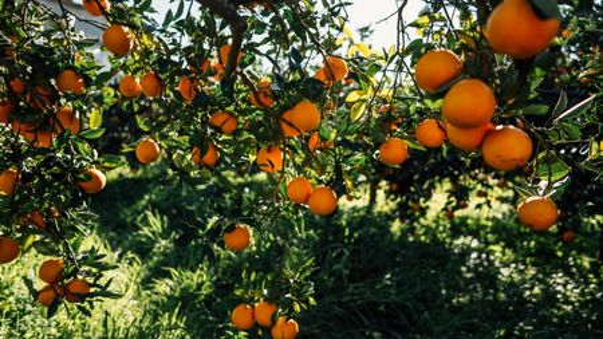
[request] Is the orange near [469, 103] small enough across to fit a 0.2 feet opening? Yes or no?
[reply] no
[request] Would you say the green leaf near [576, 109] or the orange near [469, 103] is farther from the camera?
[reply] the green leaf
